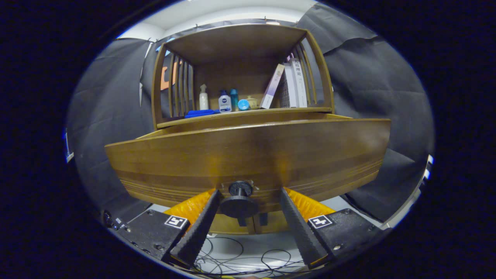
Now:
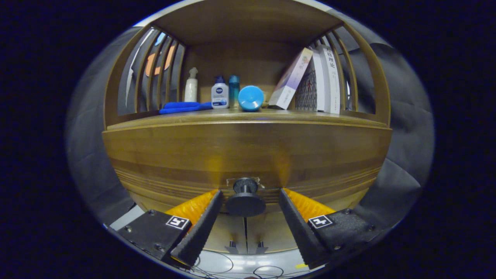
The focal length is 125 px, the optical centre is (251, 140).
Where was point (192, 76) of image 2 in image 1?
[203, 91]
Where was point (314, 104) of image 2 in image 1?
[288, 104]
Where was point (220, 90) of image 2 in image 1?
[224, 100]
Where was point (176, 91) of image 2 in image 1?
[192, 102]
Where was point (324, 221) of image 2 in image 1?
on the gripper
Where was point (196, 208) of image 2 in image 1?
moved
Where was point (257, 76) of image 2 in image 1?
[250, 87]
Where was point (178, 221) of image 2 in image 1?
on the gripper
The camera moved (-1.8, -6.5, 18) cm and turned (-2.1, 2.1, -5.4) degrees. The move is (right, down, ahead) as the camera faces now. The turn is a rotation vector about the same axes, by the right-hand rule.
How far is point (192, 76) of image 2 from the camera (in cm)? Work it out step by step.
Same point in image 1: (203, 91)
Lens distortion: too large to triangulate
Estimated depth ≈ 36.9 cm
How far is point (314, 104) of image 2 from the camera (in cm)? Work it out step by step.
Same point in image 1: (288, 104)
Lens distortion: too large to triangulate
Estimated depth ≈ 29.0 cm
